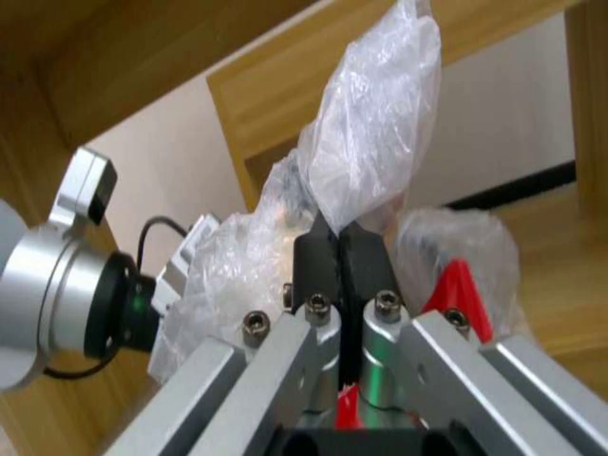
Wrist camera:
measured distance pixel column 575, row 267 to the bag @ column 373, row 121 = 516 millimetres.
line length pixel column 578, row 294 to pixel column 591, row 109 = 328 millimetres.
dist pixel column 92, row 117 to pixel column 350, row 135 = 999 millimetres.
true distance pixel column 577, row 339 to pixel column 108, row 283 = 550 millimetres.
pixel column 108, row 283 or the bag @ column 373, row 121 farther away = Pixel column 108, row 283.
measured depth of pixel column 578, row 294 = 420 millimetres.
pixel column 591, row 109 vs pixel column 350, row 135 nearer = Pixel column 350, row 135.
